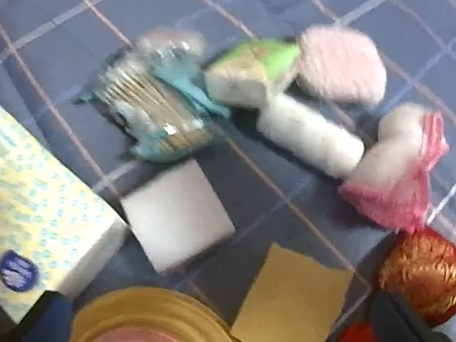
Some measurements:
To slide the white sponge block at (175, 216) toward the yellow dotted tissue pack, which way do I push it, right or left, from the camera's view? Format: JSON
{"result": "left"}
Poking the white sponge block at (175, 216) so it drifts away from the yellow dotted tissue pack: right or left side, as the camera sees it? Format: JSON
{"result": "left"}
